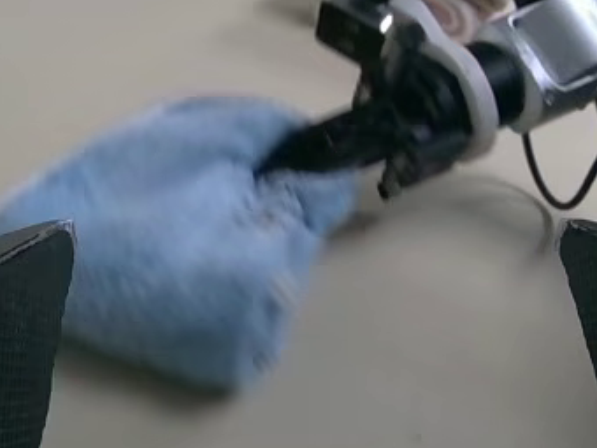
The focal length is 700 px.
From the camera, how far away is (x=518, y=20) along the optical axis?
361 millimetres

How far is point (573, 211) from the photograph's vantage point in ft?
1.453

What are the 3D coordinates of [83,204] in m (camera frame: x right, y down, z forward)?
(-0.083, -0.008, 0.262)

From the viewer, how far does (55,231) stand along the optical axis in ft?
0.313

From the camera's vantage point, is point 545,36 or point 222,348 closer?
point 222,348

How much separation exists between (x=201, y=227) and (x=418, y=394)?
0.351ft

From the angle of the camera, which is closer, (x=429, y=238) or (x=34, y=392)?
(x=34, y=392)

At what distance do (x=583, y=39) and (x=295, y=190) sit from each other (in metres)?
0.166

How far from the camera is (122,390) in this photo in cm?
23.7

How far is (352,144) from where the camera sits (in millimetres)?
330

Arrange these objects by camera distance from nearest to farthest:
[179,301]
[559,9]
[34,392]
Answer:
1. [34,392]
2. [179,301]
3. [559,9]

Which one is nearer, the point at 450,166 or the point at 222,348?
the point at 222,348

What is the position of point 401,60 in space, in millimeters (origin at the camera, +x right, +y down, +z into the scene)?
(50, -81, 343)

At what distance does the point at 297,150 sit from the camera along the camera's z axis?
32.8 centimetres

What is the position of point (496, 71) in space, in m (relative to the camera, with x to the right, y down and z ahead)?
(0.097, -0.076, 0.346)

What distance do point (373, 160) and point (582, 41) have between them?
122mm

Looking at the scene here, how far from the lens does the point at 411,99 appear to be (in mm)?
337

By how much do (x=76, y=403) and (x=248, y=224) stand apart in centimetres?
9.6

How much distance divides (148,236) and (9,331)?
0.567ft

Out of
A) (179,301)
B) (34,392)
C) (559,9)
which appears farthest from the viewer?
(559,9)

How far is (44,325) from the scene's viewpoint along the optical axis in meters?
0.090

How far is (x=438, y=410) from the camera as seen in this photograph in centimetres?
27.3

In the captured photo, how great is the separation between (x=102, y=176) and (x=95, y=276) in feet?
0.199
